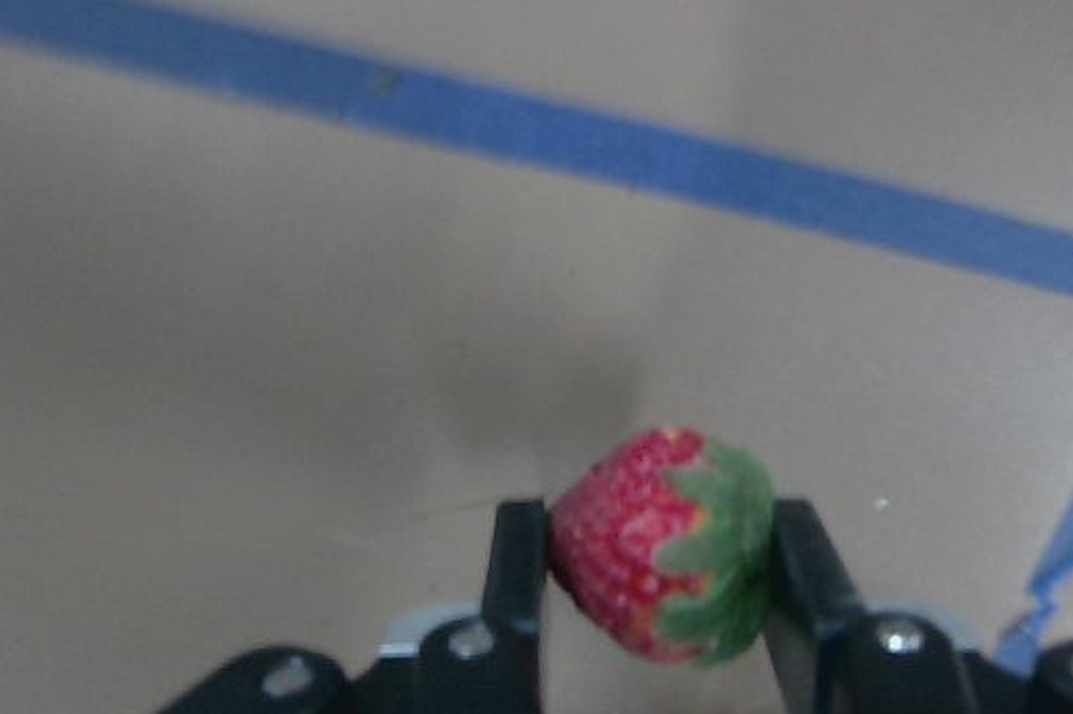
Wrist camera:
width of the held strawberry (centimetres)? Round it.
3 centimeters
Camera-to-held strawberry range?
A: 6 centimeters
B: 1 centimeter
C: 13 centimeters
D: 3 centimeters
C
